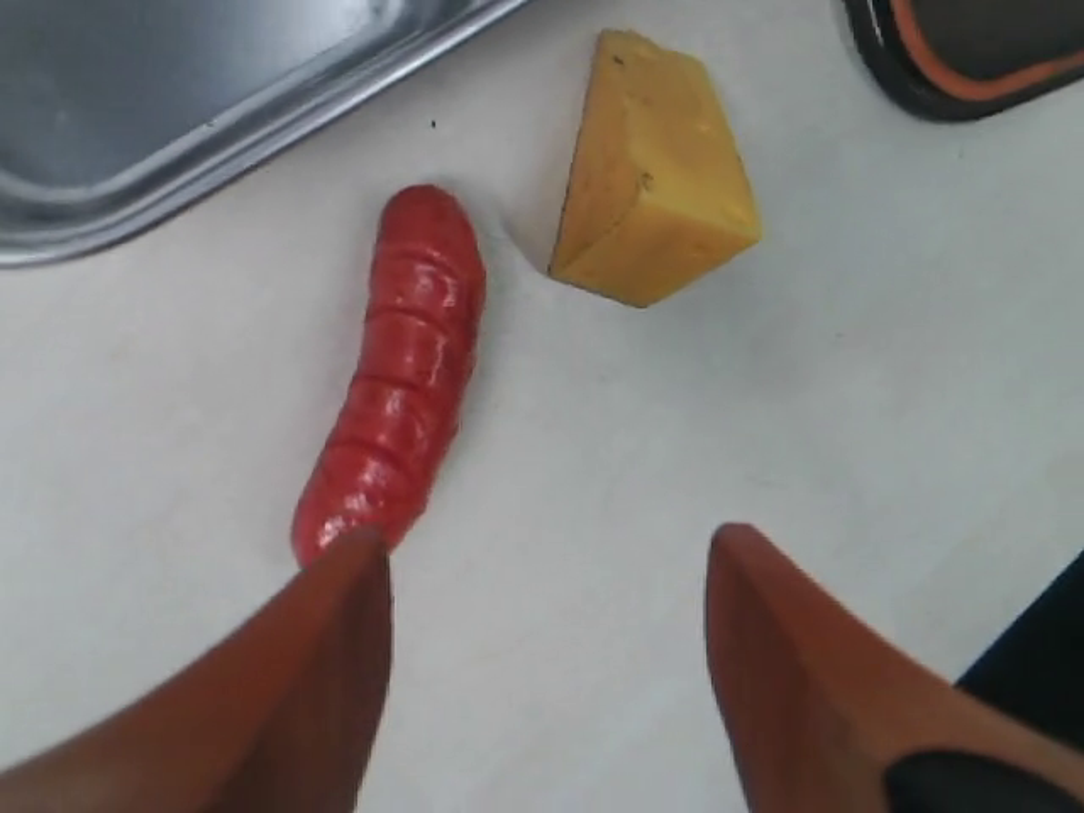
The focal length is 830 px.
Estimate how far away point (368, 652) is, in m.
0.105
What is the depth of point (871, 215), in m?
0.267
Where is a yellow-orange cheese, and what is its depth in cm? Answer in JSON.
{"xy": [652, 170], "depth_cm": 19.0}
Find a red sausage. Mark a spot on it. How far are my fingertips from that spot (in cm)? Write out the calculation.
Where the fingertips would meet: pixel (550, 590), depth ≈ 12.0 cm
Red sausage: pixel (402, 371), depth ≈ 18.5 cm
Forward = object depth - fingertip depth = 18.5 - 12.0 = 6.5 cm
Right of the fingertips ≈ -3.2 cm
Down from the fingertips ≈ -3.1 cm
Total distance = √(forward² + right² + down²) = √(6.5² + (-3.2)² + (-3.1)²) = 7.9 cm
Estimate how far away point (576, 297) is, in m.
0.231
